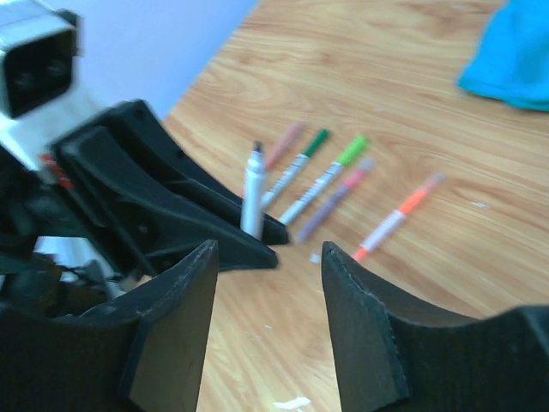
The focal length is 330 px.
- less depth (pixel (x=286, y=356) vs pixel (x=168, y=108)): Pixel (x=286, y=356).
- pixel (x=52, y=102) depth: 170 mm.
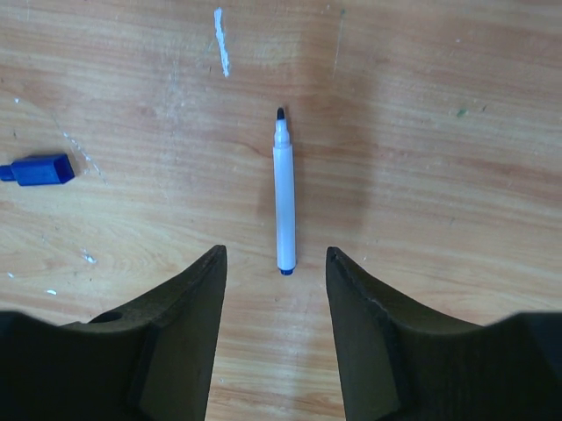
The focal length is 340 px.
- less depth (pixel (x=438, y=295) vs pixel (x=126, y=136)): Pixel (x=126, y=136).
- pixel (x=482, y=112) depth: 147 mm.
